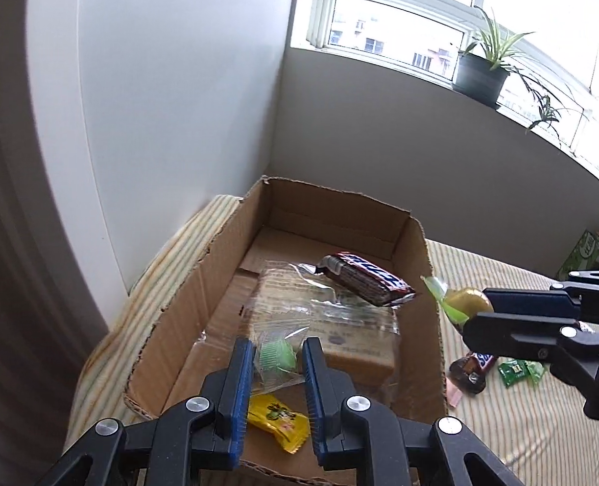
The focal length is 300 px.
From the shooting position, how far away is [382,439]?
60 millimetres

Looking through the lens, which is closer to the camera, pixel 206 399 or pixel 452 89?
pixel 206 399

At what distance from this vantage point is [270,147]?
718 millimetres

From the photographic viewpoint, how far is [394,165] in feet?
2.416

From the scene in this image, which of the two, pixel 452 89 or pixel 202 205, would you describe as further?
pixel 452 89

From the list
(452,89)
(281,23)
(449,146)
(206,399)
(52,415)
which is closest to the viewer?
(206,399)

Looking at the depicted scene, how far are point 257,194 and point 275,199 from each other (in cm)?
2.9

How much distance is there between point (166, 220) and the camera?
272 millimetres

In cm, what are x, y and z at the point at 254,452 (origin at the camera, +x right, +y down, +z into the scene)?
(-2.5, 12.8, 15.1)

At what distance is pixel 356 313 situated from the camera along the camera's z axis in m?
0.207

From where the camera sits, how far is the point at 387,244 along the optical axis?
316mm

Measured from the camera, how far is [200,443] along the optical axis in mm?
61

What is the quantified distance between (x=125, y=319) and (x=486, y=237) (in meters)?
0.943

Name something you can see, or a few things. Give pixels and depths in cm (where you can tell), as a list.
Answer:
- open cardboard box [432,335]: 18.4 cm
- green candy [278,357]: 11.3 cm
- small yellow packet [280,424]: 15.7 cm
- green carton [591,247]
- wrapped cake slab [347,330]: 19.7 cm

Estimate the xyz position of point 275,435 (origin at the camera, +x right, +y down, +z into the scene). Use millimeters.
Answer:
(-13, 115, 154)

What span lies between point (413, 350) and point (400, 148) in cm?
62.2

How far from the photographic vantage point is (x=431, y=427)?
0.216 feet

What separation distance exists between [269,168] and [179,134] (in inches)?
21.56
